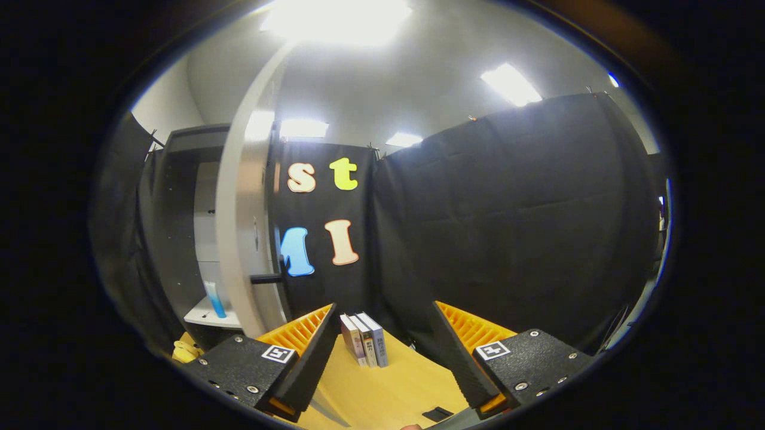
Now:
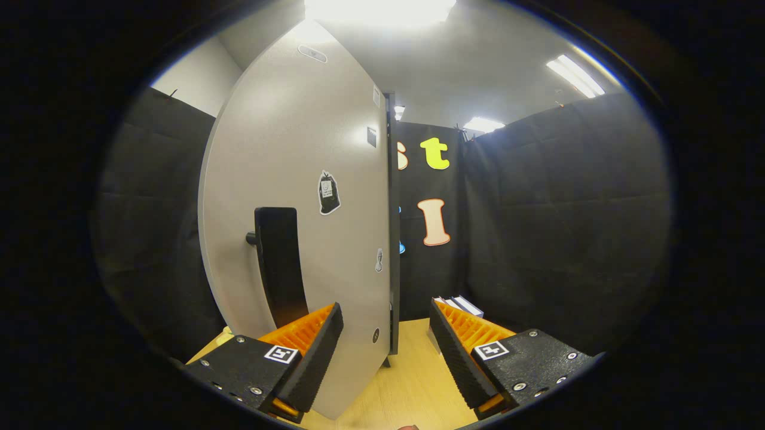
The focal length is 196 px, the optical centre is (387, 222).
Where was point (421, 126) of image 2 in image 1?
[333, 147]
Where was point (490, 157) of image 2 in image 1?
[398, 176]
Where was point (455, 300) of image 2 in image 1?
[358, 316]
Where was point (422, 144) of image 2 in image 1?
[331, 165]
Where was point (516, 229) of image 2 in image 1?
[422, 245]
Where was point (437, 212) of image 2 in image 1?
[344, 232]
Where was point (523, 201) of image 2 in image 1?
[428, 217]
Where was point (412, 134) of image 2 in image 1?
[322, 155]
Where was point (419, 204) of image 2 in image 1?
[326, 225]
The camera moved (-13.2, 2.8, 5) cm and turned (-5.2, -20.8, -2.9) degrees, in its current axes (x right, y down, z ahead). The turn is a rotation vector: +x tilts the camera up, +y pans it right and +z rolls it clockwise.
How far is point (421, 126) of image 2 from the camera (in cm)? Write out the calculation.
Match in image 1: (333, 147)
Lens distortion: too large to triangulate
Estimated depth ~ 129.5 cm
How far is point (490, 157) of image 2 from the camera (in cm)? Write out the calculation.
Match in image 1: (398, 176)
Lens distortion: too large to triangulate
Estimated depth ~ 104.2 cm
